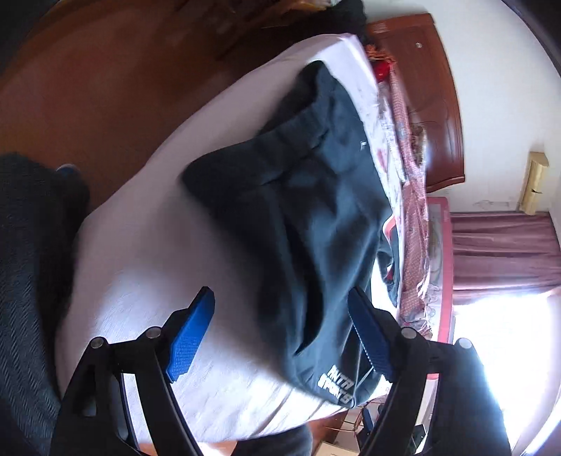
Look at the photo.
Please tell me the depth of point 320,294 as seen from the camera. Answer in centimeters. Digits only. 17.5
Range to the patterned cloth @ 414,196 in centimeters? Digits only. 106.6
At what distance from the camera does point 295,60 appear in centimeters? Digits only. 23.7
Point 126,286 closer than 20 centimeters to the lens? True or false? true
